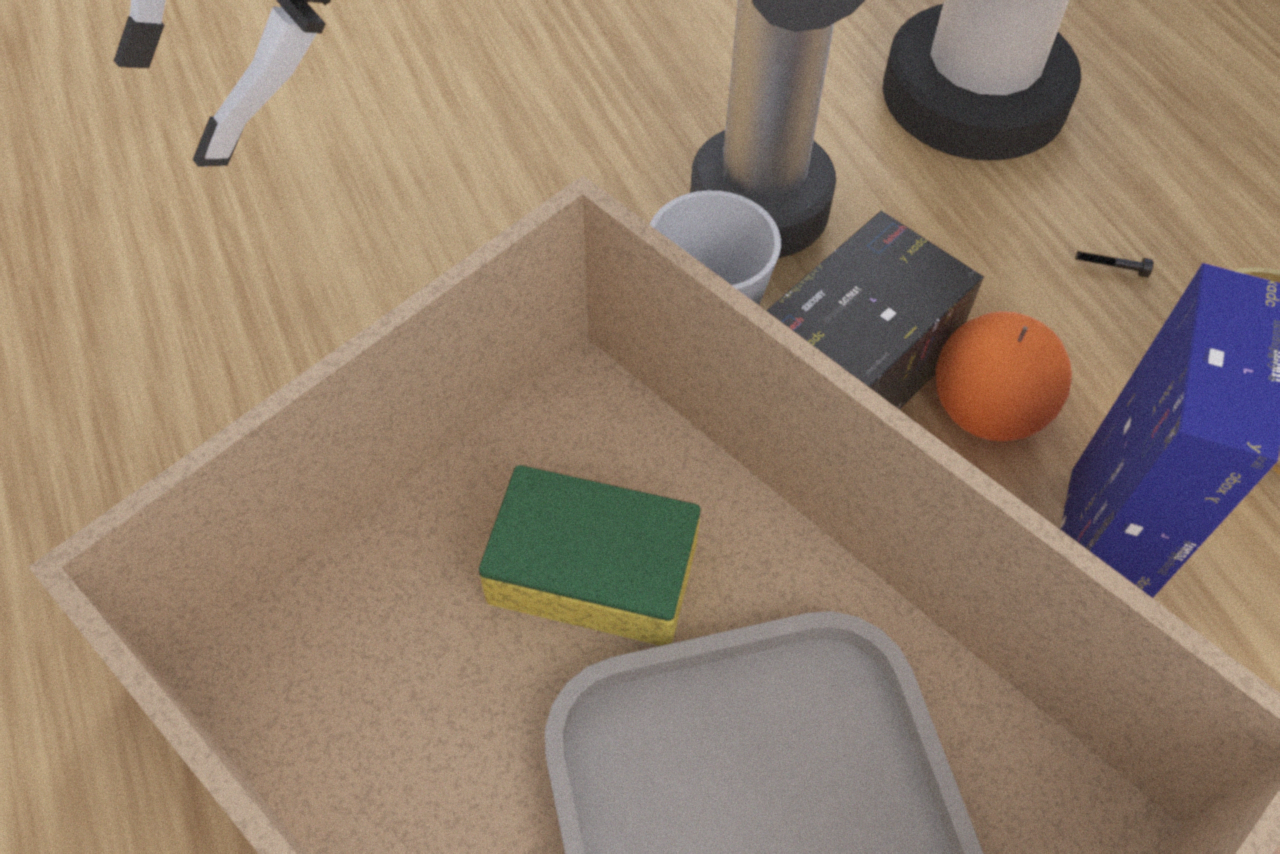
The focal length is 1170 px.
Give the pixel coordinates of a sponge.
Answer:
[591,554]

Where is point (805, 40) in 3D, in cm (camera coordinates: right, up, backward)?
(8.3, 19.4, -58.7)

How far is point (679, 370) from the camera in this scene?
23.88 inches

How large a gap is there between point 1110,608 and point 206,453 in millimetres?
372

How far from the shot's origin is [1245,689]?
17.10 inches

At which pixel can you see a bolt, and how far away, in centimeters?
(1118, 262), 69.4 centimeters

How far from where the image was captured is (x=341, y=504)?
1.901ft

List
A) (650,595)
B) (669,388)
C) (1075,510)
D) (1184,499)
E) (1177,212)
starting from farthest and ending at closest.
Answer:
(1177,212)
(669,388)
(1075,510)
(650,595)
(1184,499)

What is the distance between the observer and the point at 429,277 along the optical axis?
2.272 feet

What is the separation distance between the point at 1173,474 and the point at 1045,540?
55mm

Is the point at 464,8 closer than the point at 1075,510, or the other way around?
the point at 1075,510

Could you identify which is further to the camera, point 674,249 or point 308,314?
point 308,314

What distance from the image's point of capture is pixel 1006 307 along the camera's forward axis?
684 millimetres

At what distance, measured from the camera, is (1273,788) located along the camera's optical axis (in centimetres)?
42.4

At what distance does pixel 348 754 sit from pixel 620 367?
0.823 feet

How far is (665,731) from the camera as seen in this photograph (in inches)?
21.25

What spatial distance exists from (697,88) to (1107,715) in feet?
1.560

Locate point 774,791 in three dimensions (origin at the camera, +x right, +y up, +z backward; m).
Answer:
(0.060, -0.164, -0.525)

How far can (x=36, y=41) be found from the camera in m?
0.802
